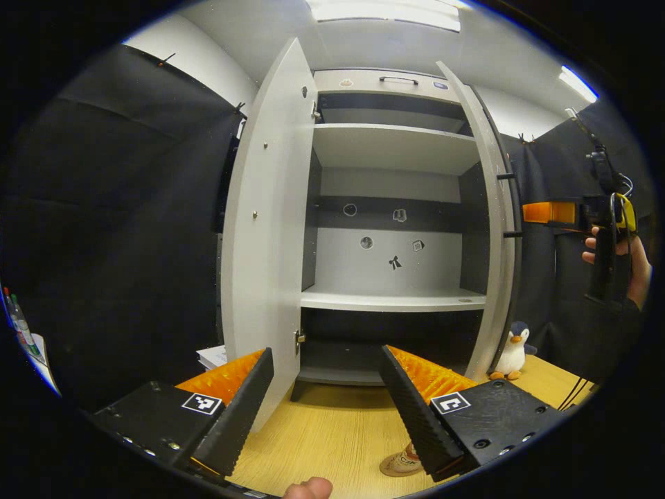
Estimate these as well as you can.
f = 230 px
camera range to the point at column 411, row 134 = 44 centimeters
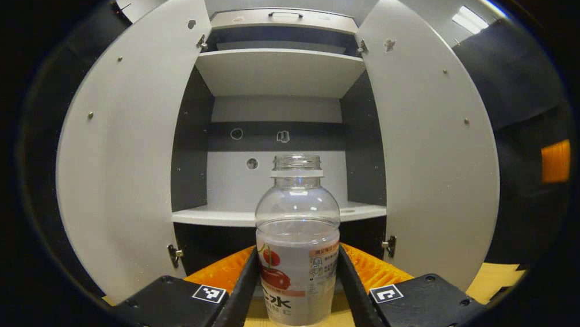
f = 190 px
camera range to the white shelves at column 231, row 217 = 32 centimeters
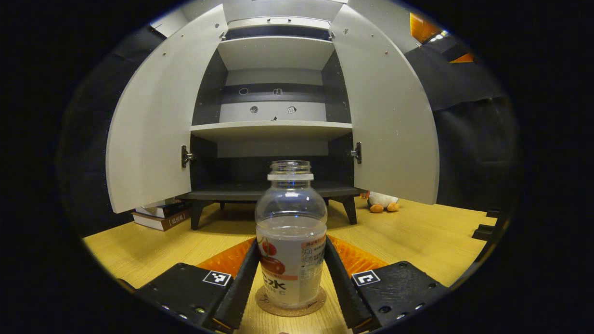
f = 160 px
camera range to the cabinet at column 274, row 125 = 35 centimeters
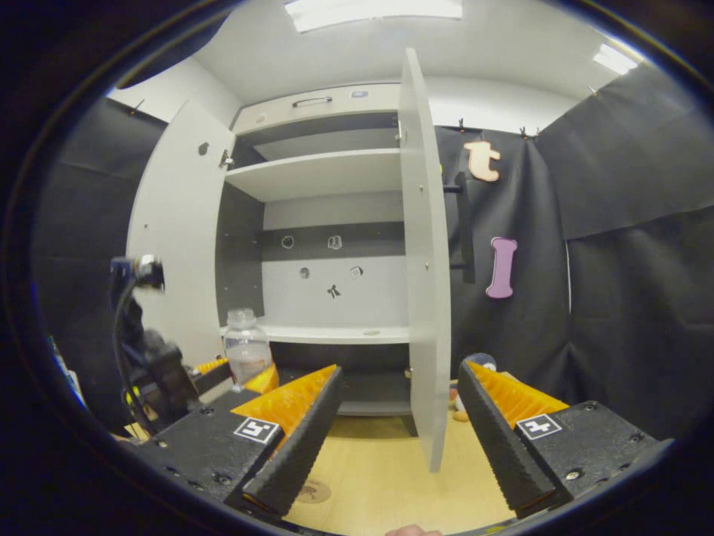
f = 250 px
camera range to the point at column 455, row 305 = 98 centimeters
